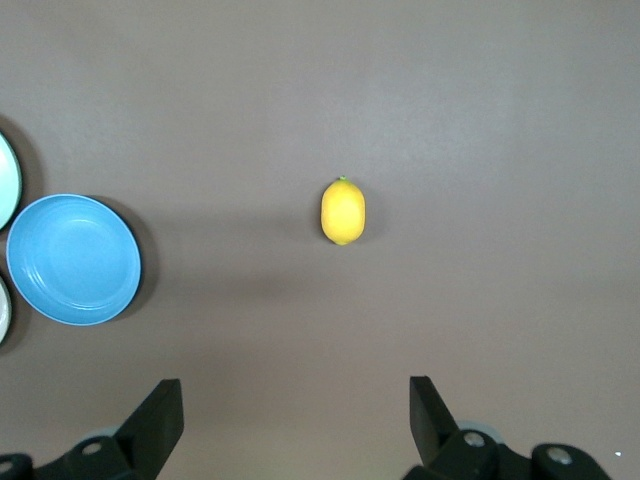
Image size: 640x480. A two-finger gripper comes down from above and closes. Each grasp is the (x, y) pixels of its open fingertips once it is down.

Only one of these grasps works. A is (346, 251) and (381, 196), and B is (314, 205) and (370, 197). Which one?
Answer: B

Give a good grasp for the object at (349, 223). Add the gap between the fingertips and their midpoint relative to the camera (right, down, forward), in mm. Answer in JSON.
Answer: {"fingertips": [[315, 211], [371, 210]], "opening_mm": 78, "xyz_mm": [29, -42, 532]}

